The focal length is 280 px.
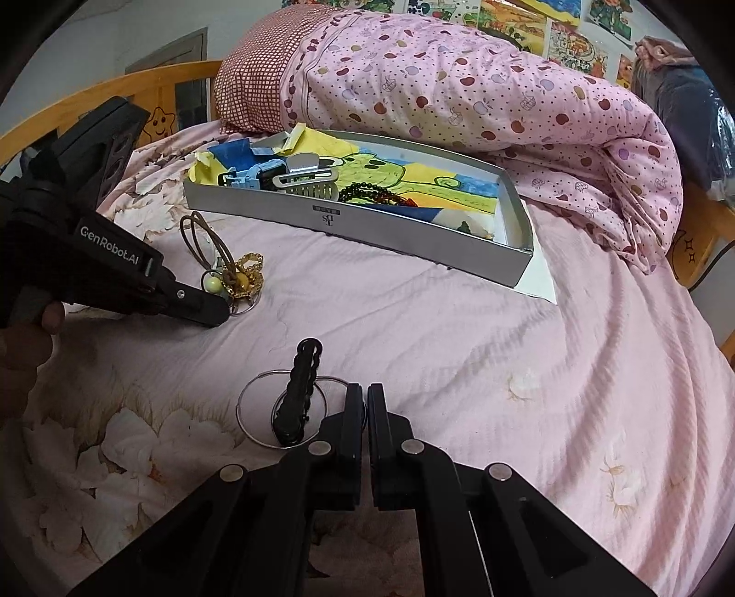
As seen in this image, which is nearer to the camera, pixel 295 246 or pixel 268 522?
pixel 268 522

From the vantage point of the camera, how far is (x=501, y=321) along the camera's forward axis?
0.567 feet

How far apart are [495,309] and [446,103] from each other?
30.2 cm

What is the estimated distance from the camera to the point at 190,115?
3.542ft

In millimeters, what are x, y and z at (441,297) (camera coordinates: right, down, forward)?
(52, -15, 183)

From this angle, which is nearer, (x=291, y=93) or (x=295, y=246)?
(x=295, y=246)

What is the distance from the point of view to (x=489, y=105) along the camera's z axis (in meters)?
0.261

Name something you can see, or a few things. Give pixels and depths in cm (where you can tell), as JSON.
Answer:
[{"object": "pink bedsheet", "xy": [460, 349], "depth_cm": 15.4}, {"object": "black hair clip", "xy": [301, 391], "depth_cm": 12.3}, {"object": "silver hoop", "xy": [283, 409]}, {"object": "grey tray", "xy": [349, 221], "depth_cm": 21.0}]

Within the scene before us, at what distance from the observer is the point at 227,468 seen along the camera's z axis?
65 millimetres

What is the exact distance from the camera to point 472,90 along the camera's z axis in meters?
0.255

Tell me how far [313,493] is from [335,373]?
7.8cm

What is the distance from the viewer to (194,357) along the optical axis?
13.6cm

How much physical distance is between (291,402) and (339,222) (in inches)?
5.86

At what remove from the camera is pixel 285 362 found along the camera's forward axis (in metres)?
0.141

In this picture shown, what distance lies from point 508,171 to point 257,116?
47.3cm

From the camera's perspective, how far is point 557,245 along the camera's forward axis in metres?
0.259

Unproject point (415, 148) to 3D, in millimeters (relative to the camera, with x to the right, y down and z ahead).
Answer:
(78, -254, 358)

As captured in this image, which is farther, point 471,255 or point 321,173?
point 321,173
